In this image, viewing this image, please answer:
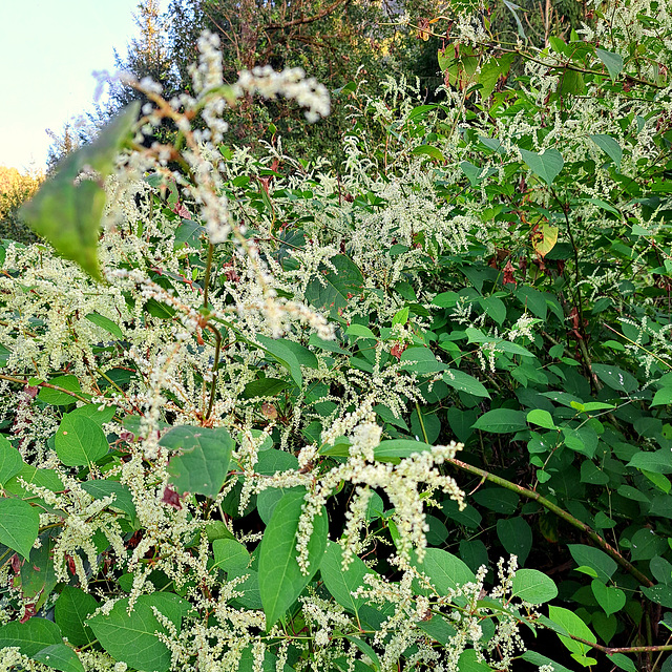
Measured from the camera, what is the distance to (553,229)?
1992 mm

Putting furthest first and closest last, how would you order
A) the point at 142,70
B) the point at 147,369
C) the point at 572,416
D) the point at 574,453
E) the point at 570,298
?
the point at 142,70, the point at 570,298, the point at 574,453, the point at 572,416, the point at 147,369

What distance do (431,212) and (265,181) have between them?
0.79 m

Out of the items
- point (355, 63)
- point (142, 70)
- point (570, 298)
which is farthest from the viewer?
point (142, 70)

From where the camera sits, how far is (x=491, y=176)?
2121mm

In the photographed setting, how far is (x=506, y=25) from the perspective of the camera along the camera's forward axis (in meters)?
9.45

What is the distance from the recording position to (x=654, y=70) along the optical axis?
2.41 meters

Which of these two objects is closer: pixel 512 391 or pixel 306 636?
pixel 306 636

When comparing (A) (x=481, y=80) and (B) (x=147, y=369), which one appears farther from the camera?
(A) (x=481, y=80)

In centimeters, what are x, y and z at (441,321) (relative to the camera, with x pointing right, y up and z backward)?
(42, 6, -212)

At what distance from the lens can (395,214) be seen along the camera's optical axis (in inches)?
71.6

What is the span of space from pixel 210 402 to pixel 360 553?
88cm

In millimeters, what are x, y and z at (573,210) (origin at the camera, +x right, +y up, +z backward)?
(1018, 537, -2287)

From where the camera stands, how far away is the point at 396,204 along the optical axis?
1.87m

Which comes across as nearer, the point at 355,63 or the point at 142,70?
the point at 355,63

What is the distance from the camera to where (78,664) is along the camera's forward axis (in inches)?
36.6

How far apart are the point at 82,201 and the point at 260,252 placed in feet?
5.68

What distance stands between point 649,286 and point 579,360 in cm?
61

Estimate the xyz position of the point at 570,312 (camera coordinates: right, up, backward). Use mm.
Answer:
(1025, 103, -2334)

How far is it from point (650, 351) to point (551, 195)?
2.23 ft

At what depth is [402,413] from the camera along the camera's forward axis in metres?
1.93

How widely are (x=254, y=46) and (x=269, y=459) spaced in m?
11.6

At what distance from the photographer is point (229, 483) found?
1.14 meters
